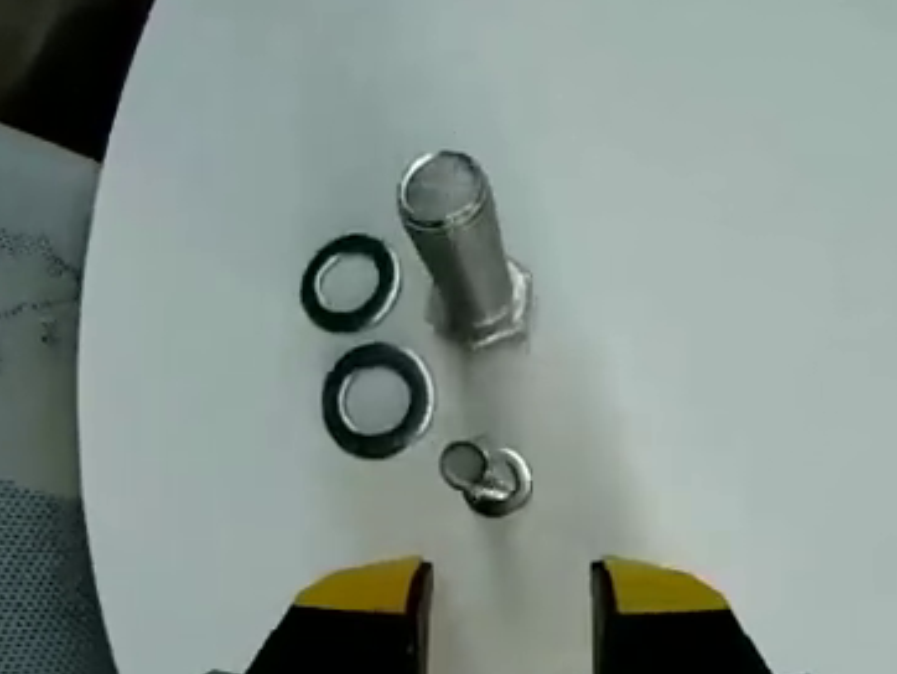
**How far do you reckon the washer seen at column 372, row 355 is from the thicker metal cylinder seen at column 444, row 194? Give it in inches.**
3

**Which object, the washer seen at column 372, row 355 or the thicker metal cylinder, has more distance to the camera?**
washer

